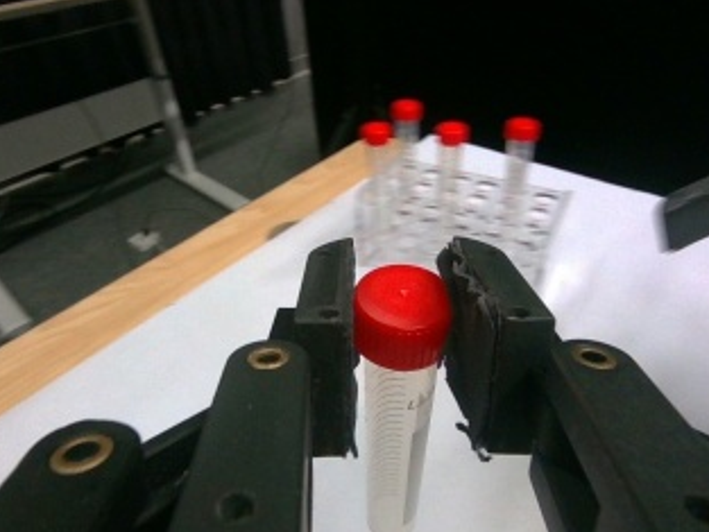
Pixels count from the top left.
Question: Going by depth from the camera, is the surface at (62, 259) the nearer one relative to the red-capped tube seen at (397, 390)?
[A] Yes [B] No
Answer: [B] No

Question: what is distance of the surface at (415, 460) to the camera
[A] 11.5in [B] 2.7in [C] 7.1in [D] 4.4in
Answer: [D] 4.4in

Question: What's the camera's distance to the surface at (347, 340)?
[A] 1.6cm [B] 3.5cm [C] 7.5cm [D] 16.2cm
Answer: [C] 7.5cm

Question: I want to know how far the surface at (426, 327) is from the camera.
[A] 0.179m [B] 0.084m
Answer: [B] 0.084m

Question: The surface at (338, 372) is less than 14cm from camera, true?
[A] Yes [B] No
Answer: [A] Yes

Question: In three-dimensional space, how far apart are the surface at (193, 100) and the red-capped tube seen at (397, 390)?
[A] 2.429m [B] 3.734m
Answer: [A] 2.429m

